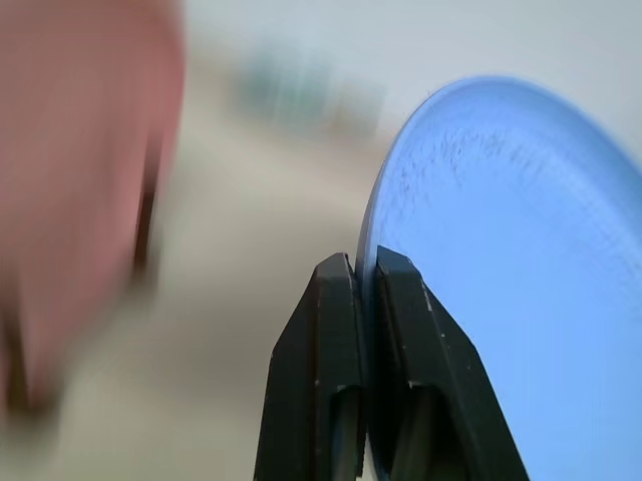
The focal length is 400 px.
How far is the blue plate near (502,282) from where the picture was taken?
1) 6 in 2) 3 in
1
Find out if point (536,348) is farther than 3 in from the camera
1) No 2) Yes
2
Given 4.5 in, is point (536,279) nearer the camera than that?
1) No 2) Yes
1
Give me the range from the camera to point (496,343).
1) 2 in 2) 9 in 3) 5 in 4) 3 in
3
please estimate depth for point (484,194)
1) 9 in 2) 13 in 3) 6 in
3
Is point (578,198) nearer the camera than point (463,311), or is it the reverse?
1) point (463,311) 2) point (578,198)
1
